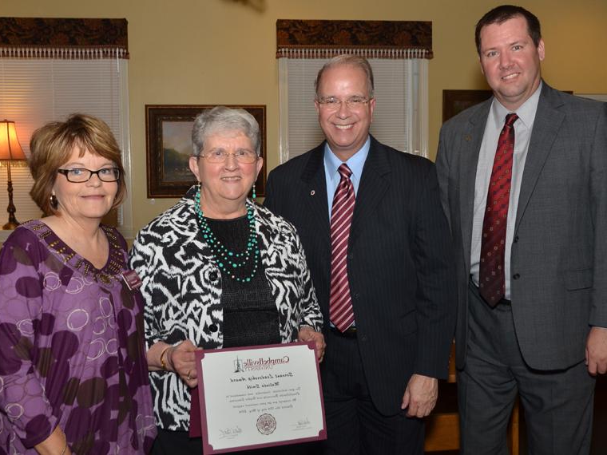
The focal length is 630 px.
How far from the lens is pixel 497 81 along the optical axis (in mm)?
2430

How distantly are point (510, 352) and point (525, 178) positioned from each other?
0.67 metres

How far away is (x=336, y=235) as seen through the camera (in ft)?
7.59

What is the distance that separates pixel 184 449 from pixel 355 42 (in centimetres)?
499

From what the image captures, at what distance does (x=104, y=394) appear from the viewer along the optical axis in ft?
5.85

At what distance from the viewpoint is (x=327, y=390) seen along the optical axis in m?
2.38

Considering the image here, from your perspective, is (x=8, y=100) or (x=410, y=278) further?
(x=8, y=100)

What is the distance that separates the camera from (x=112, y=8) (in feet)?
19.6

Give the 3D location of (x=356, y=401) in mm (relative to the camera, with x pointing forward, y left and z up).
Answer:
(2384, -202, -659)

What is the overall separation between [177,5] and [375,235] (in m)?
4.64

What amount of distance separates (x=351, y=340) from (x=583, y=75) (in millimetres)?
5513

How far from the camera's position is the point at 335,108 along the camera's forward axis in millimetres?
2271

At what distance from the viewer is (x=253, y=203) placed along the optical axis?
2.23 metres

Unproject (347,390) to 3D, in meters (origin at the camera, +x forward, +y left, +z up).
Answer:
(2.34, -0.16, -0.61)

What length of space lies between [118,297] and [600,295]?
1.67 meters

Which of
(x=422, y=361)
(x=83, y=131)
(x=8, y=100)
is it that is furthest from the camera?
(x=8, y=100)

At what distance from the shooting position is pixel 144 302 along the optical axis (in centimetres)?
198

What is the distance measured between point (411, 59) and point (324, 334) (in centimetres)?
460

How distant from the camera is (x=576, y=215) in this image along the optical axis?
229 cm

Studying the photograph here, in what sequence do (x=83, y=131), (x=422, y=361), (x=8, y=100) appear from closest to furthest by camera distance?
(x=83, y=131) → (x=422, y=361) → (x=8, y=100)

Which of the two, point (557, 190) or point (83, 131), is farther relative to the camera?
point (557, 190)

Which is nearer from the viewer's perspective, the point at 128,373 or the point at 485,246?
the point at 128,373

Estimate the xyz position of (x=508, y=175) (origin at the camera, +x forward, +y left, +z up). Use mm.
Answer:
(2379, -776, 198)
